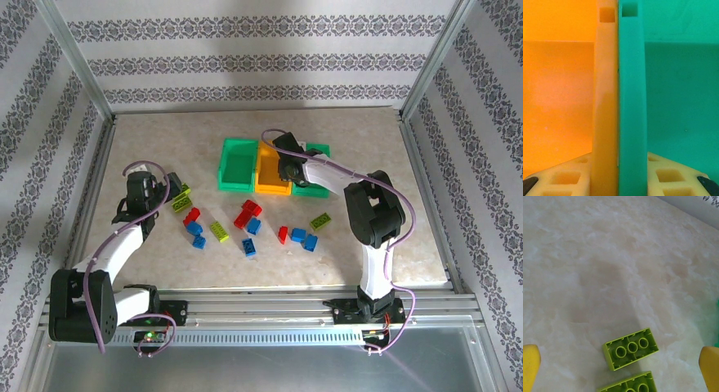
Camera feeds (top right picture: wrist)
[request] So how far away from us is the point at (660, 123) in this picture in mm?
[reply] Relative to the camera, the point at (660, 123) sits at a depth of 133 millimetres.
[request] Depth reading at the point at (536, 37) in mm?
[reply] The point at (536, 37) sits 136 millimetres from the camera.
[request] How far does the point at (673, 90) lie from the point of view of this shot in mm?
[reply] The point at (673, 90) sits 136 millimetres from the camera.
